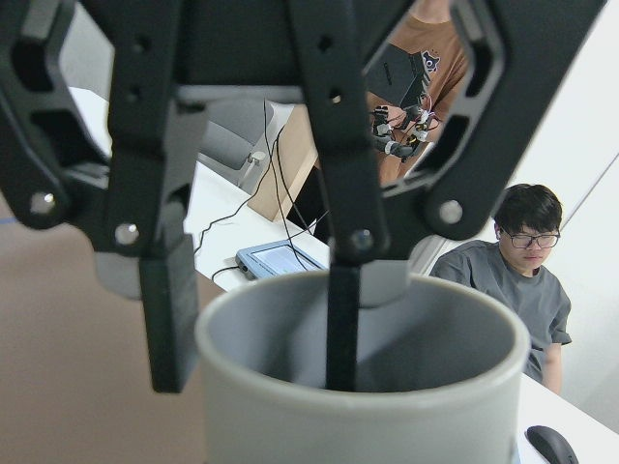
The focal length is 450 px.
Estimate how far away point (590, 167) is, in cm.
209.4
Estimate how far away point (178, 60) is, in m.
0.087
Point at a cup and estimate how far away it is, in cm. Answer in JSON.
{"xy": [441, 353], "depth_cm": 14.0}
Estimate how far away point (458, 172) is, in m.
0.088
